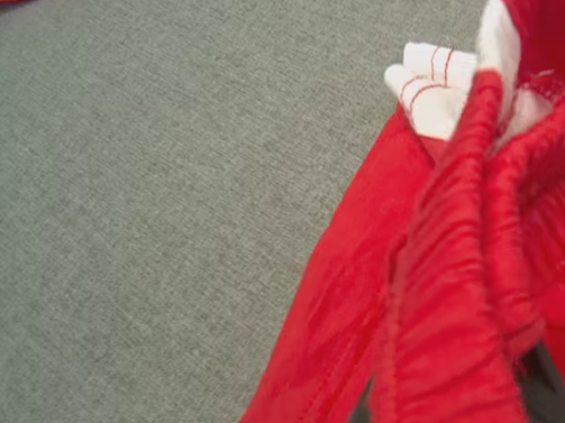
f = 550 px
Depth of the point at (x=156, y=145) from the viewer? 223 mm
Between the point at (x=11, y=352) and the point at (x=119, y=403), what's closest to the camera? The point at (x=119, y=403)
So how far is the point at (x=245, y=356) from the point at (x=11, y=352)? 93 mm
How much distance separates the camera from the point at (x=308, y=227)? 175 mm
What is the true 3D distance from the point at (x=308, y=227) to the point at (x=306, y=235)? 3 mm
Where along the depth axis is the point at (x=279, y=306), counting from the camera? 167 mm
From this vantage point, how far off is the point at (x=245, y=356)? 165 mm
